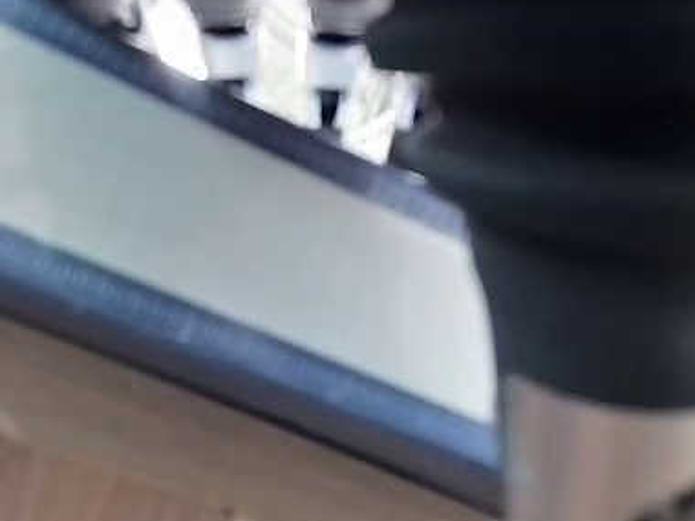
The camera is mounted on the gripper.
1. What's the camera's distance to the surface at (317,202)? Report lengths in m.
Somewhere near 0.086m.
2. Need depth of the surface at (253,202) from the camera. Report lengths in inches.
I'd estimate 3.2in.
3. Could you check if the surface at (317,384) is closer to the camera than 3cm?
no
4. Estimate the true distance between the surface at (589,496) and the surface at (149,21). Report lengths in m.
0.099m
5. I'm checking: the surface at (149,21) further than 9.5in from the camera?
no
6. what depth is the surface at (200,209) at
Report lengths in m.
About 0.078m.
